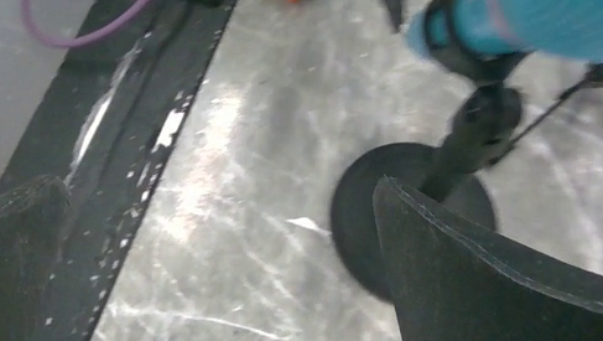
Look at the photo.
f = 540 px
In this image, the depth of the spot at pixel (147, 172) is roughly 406 mm.
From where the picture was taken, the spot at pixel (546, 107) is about 433 mm away.
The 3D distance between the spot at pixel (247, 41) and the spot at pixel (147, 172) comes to 138 mm.
